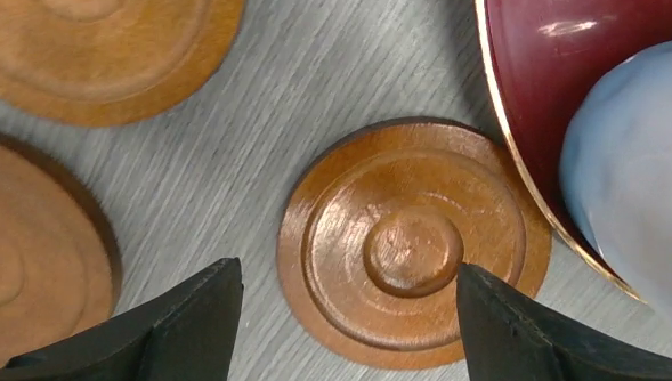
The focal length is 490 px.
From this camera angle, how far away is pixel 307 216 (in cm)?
18.8

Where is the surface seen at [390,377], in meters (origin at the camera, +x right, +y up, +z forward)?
(0.026, -0.087, 0.226)

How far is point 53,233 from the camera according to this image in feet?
0.623

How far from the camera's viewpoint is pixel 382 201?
0.618 feet

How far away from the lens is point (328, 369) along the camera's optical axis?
22.4 centimetres

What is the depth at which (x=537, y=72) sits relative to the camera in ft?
0.570

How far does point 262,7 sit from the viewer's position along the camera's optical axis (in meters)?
0.171

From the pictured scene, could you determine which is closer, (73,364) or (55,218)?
(73,364)

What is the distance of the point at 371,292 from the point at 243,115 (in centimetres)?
8.6

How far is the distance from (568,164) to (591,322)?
92 mm

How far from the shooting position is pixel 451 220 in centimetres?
19.1

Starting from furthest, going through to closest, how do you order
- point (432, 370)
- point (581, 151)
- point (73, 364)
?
1. point (432, 370)
2. point (581, 151)
3. point (73, 364)

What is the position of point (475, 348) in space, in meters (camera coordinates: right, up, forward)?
(0.035, -0.040, 0.122)

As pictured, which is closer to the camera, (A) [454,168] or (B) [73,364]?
(B) [73,364]

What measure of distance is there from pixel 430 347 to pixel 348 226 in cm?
6.7

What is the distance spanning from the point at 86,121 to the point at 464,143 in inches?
5.24

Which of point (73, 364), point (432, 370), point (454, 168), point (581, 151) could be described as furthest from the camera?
point (432, 370)

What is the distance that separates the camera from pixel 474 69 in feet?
0.586

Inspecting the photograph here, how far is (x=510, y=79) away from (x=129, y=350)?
147 mm

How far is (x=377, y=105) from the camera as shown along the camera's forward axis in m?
0.183

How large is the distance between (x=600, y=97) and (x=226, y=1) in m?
0.126

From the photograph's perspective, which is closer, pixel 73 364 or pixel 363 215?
pixel 73 364

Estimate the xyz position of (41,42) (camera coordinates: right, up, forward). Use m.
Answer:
(-0.096, 0.048, 0.167)
